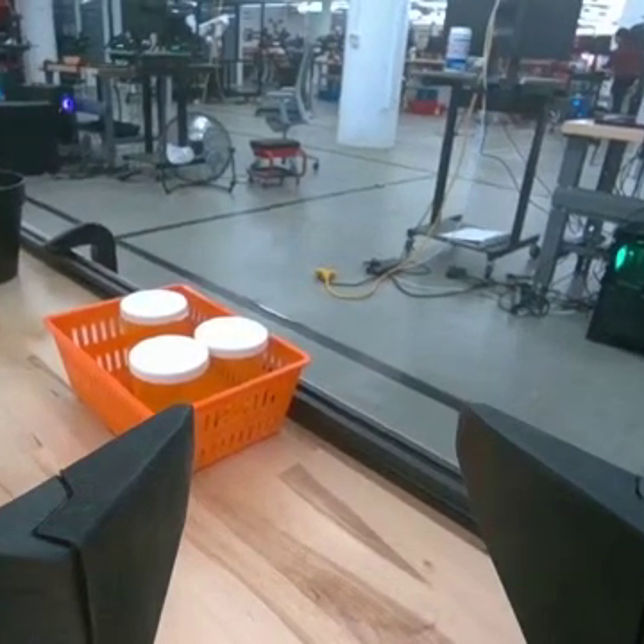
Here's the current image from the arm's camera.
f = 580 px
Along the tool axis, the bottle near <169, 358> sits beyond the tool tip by 20.7 cm.
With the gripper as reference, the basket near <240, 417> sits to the left.
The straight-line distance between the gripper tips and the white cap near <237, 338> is 24.9 cm.
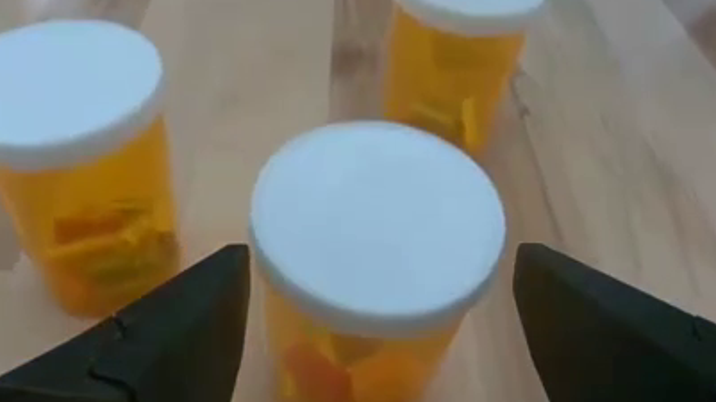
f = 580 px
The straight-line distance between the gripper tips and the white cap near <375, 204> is 1.4 cm.
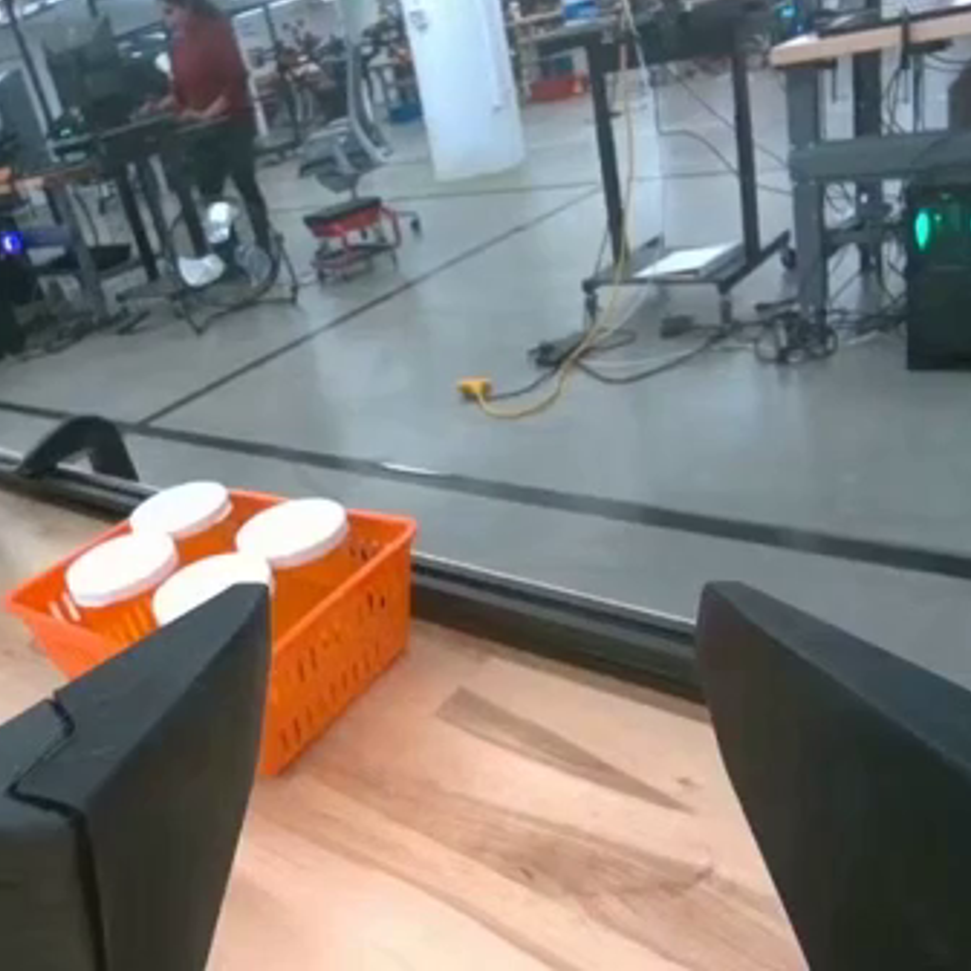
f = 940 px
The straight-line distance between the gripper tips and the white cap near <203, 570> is 26.8 cm.
